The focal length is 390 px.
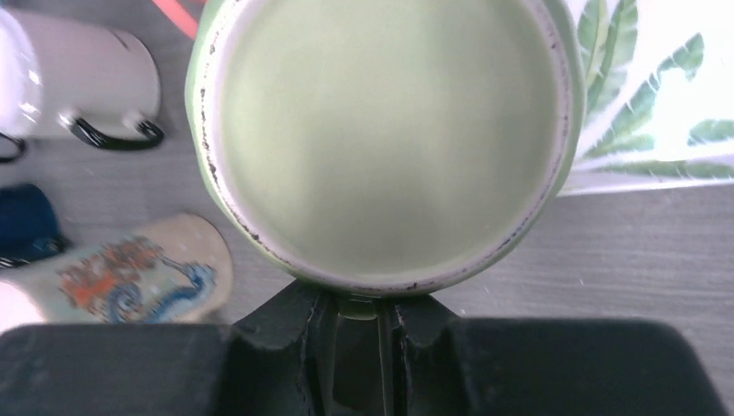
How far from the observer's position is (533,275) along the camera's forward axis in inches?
9.72

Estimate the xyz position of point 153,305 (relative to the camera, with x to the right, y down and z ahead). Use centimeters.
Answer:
(-15.1, 6.9, 27.4)

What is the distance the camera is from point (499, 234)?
8.4 cm

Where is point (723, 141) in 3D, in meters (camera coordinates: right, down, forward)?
(0.178, -0.033, 0.195)

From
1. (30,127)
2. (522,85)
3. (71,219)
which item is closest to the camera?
(522,85)

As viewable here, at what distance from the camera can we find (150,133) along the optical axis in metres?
0.326

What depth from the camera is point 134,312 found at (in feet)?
0.858

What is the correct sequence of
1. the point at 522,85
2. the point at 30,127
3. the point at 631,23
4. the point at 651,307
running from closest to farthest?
the point at 522,85, the point at 631,23, the point at 651,307, the point at 30,127

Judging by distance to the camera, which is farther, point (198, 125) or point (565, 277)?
point (565, 277)

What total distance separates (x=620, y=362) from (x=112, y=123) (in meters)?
0.364

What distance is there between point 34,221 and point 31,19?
0.244 m

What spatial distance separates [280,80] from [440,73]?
0.031m

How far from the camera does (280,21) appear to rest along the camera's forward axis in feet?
0.238

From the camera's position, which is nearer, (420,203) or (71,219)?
(420,203)

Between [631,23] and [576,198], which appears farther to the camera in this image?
[576,198]

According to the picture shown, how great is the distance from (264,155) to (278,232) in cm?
1.6

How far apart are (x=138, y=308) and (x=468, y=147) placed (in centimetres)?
26.8

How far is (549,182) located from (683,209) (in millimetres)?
186

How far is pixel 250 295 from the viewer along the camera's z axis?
0.341 meters

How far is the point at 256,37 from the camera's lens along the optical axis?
0.073 m

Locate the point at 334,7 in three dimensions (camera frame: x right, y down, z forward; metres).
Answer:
(-0.006, -0.037, 0.072)

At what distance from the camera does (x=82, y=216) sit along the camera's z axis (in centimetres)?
41.0

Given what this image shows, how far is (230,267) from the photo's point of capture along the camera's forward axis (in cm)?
34.0
